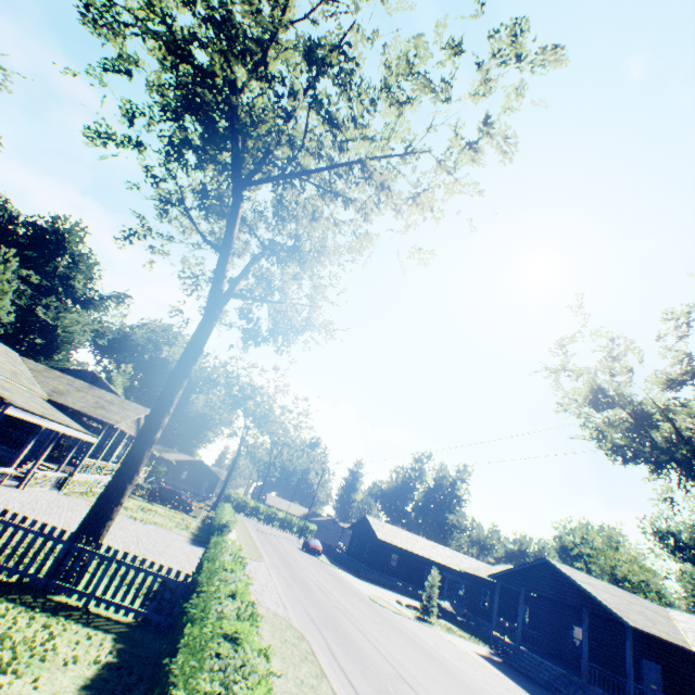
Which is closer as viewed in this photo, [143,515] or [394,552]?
[143,515]

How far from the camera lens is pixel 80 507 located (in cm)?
1870

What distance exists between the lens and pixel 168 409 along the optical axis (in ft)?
35.2

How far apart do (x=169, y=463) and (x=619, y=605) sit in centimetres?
8068

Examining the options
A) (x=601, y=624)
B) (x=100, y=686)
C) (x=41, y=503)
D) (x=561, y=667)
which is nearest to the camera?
(x=100, y=686)

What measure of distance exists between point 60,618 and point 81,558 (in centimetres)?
141

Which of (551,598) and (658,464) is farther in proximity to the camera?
(551,598)

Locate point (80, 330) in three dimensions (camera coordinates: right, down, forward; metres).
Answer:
(-37.50, -2.37, 48.88)

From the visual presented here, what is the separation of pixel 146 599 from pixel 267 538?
3761 cm

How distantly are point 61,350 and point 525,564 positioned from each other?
61.4m

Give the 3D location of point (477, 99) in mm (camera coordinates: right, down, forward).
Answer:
(4592, -8781, 12297)

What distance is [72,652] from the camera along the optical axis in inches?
256

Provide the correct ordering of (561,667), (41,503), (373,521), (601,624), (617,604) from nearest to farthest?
(41,503) < (617,604) < (561,667) < (601,624) < (373,521)

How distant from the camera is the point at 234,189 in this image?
1280 centimetres

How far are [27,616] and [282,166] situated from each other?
41.3 ft

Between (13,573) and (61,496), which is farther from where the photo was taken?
(61,496)

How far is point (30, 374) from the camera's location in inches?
938

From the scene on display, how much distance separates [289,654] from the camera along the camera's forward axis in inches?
394

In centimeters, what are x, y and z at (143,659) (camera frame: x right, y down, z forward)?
(-419, 643, 716)

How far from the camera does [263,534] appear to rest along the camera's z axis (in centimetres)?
4406

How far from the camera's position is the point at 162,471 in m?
66.8

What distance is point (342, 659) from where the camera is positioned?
38.2 feet

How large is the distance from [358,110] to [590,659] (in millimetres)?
35546
